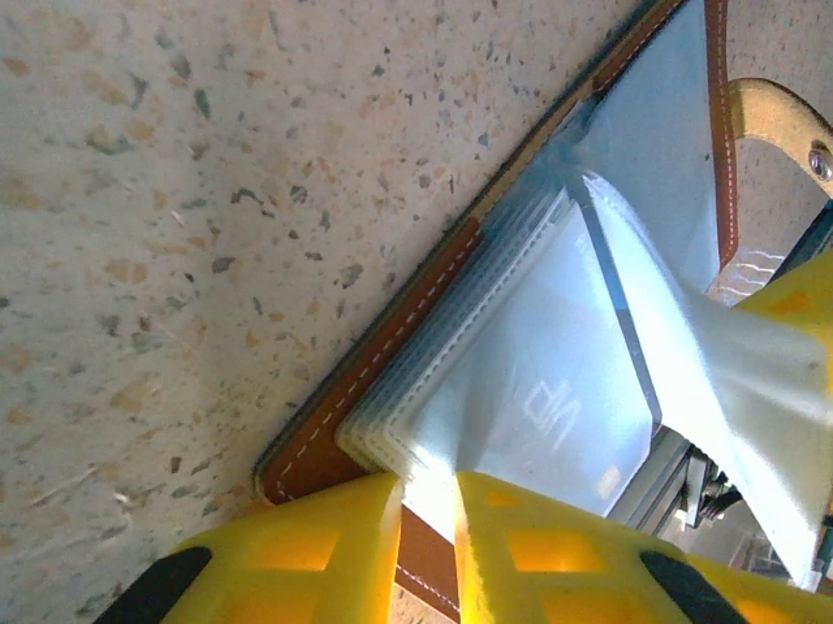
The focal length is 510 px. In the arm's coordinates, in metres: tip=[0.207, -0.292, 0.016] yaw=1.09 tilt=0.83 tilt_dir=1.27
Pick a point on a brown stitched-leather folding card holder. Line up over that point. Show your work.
Brown stitched-leather folding card holder: at (371, 371)
Where the gripper would land: (418, 494)
Offset right in the image ~ -0.007 m
Offset up in the image ~ 0.026 m
Image right, in the arm's axes = (cos(yaw), sin(yaw)) = (cos(1.09), sin(1.09)) = (0.462, 0.887)
Image up, in the arm's axes = (-sin(yaw), cos(yaw)) = (-0.887, 0.462)
Move = offset right * image right + offset up * image up = -0.007 * (0.462, 0.887) + 0.026 * (-0.887, 0.462) = (-0.026, 0.006) m
Target = tip + move = (0.207, -0.292) + (-0.026, 0.006) = (0.181, -0.286) m
Distance to move = sqrt((-0.026)**2 + 0.006**2) = 0.027 m
Lined up already (within 0.02 m)? 0.027 >= 0.02, so no
